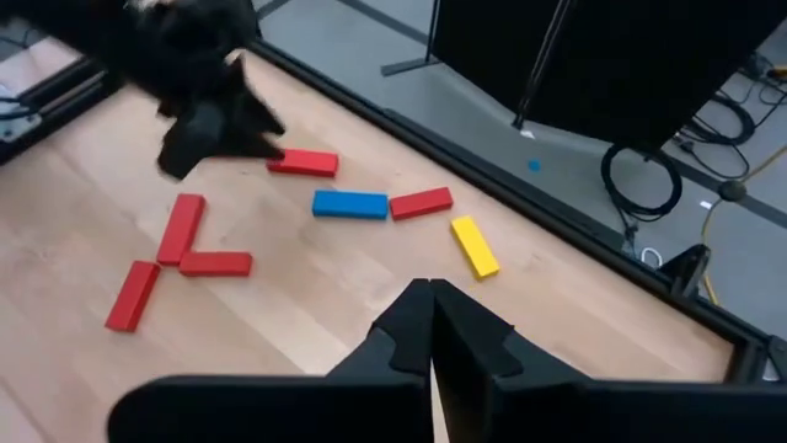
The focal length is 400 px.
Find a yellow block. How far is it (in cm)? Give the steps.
Position in the image: (469, 235)
Edge pixels: (459, 218), (489, 275)
Span in pixels = sqrt((489 - 459)^2 + (275 - 218)^2) = 64 px
Actual span: about 7.5 cm
Depth = focal length * actual span / span in pixels = 400 * 7.5 / 64 = 46.9 cm
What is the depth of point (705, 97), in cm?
128.7
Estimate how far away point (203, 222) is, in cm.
48.3
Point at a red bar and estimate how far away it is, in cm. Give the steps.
Position in the image: (427, 202)
Edge pixels: (391, 210), (451, 197)
Span in pixels = sqrt((451 - 391)^2 + (210 - 197)^2) = 61 px
Actual span: about 7.6 cm
Depth = focal length * actual span / span in pixels = 400 * 7.6 / 61 = 49.8 cm
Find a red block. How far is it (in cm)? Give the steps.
Position in the image: (140, 278)
Edge pixels: (118, 330), (150, 262)
Span in pixels = sqrt((150 - 118)^2 + (330 - 262)^2) = 75 px
Actual span: about 7.6 cm
Depth = focal length * actual span / span in pixels = 400 * 7.6 / 75 = 40.5 cm
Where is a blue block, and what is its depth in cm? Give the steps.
Position in the image: (337, 203)
Edge pixels: (314, 202), (387, 206)
Span in pixels = sqrt((387 - 314)^2 + (206 - 202)^2) = 73 px
Actual span: about 9.0 cm
Depth = focal length * actual span / span in pixels = 400 * 9.0 / 73 = 49.3 cm
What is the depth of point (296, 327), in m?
0.425
